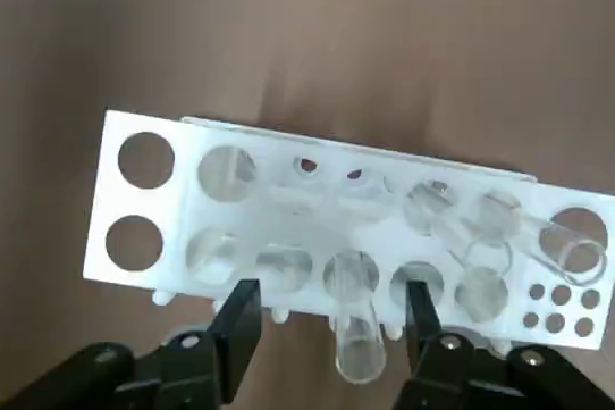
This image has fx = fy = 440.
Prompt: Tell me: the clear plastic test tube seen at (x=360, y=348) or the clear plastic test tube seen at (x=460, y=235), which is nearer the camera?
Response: It looks like the clear plastic test tube seen at (x=360, y=348) is nearer.

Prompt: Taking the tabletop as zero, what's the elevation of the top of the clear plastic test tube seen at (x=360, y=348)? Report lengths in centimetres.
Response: It reaches 14.4 centimeters.

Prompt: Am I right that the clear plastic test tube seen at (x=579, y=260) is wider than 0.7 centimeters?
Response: yep

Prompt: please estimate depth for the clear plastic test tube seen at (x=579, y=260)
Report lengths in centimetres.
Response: Estimated at 19.1 centimeters.

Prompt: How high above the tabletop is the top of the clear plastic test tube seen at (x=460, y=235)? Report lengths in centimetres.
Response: Its top is 10.1 centimeters up.

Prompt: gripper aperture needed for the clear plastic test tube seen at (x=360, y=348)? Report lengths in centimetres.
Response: The clear plastic test tube seen at (x=360, y=348): about 1.5 centimeters.

